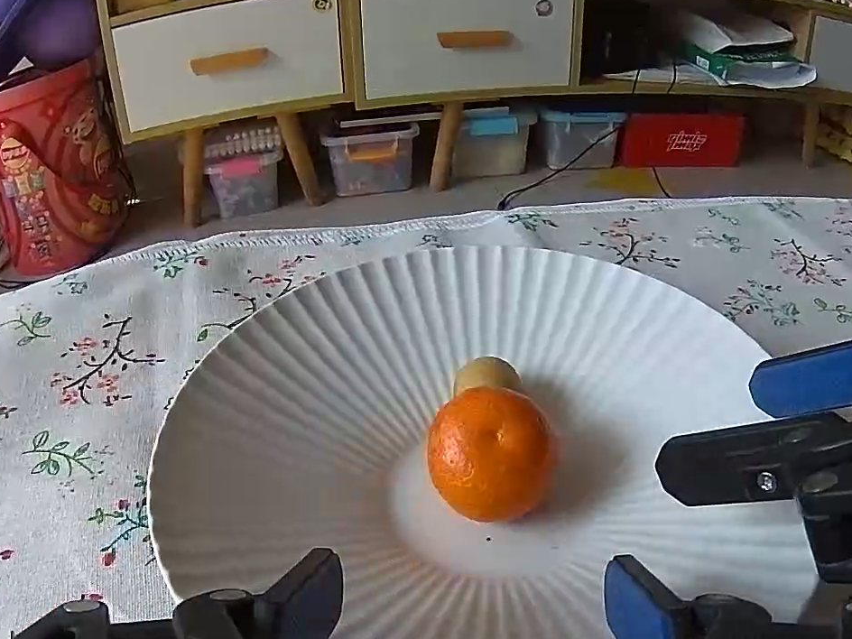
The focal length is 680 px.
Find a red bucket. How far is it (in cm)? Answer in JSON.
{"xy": [54, 183], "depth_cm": 91.0}
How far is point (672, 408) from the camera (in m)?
0.234
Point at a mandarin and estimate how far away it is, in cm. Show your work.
Location: (491, 443)
Endpoints: (491, 386), (491, 521)
Apparent span = 521 − 386 = 135 px
Real span ≈ 4.1 cm
Depth = focal length × real span / apparent span = 680 × 4.1 / 135 = 20.7 cm
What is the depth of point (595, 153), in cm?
123.1
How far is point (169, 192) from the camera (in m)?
1.139
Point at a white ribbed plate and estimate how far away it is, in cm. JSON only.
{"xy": [471, 635], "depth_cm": 17.3}
